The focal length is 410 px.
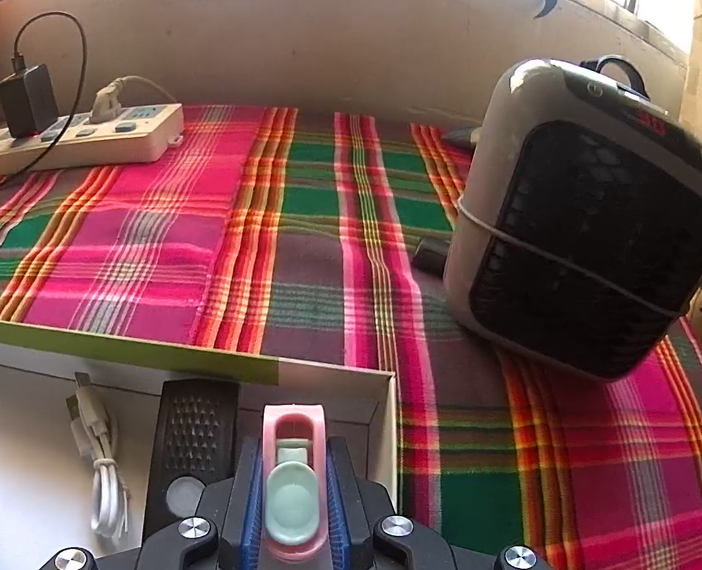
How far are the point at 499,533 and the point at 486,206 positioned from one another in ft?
0.41

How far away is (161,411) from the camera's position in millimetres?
117

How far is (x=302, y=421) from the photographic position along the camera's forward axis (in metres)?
0.11

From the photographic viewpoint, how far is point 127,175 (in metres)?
0.27

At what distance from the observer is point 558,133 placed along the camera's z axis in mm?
121

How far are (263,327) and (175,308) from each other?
0.145 feet

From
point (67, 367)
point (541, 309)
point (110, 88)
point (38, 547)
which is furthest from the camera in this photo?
point (110, 88)

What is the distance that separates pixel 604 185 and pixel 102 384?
20.7cm

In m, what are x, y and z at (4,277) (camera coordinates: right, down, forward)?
(-0.205, -0.014, 0.178)

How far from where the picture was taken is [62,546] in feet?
0.30

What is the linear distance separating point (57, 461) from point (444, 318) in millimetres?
185

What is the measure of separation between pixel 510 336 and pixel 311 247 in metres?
0.11

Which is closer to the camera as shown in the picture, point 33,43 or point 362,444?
point 362,444

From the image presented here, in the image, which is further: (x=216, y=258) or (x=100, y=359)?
(x=216, y=258)

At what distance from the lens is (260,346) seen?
17.1 cm

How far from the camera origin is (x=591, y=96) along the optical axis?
11.1 centimetres

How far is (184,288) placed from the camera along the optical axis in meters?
0.19

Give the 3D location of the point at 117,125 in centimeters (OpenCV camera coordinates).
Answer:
(-18.1, -13.8, 27.2)

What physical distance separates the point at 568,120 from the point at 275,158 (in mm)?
231

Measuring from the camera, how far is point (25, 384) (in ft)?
0.43

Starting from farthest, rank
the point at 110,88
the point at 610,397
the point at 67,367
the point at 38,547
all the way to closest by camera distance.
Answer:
the point at 110,88
the point at 610,397
the point at 67,367
the point at 38,547

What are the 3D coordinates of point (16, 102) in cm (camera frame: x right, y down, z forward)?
(-28.9, -18.5, 24.8)

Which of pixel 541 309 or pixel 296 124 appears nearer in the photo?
pixel 541 309
